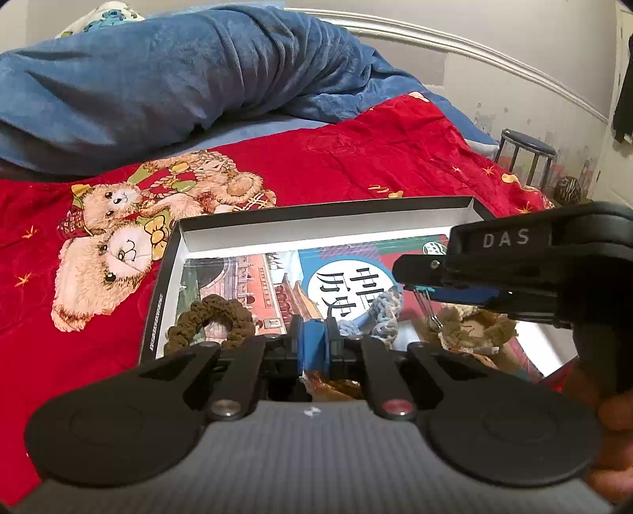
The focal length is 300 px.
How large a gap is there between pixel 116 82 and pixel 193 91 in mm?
148

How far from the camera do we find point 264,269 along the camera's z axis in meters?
0.251

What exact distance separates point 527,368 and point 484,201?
271mm

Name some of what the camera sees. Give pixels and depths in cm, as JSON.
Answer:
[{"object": "red teddy-bear blanket", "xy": [335, 158], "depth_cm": 45.3}, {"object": "brown crocheted scrunchie", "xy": [214, 316], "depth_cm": 20.3}, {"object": "white moulding", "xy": [435, 35], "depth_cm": 92.4}, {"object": "dark round stool", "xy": [529, 146], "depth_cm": 100.9}, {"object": "bunched blue blanket", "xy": [177, 80], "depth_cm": 41.2}, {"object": "pale wall", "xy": [514, 83], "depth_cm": 110.3}]

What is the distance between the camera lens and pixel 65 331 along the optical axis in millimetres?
183

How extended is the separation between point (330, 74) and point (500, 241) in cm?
70.1

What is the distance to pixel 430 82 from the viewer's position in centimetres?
106.4

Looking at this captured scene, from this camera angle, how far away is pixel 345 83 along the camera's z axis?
0.672m

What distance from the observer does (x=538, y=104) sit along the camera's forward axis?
3.930 ft

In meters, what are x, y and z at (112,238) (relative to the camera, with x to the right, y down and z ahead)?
(-0.232, -0.015, 0.283)

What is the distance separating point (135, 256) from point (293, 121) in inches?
20.51

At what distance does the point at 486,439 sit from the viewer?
42mm

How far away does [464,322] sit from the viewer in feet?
0.675

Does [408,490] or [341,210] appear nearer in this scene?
[408,490]

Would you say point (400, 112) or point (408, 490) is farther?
point (400, 112)

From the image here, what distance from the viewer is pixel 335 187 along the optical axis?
38.7 cm

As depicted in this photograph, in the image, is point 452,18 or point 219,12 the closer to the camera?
point 219,12

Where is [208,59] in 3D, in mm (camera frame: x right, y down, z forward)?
(-190, -349, 427)
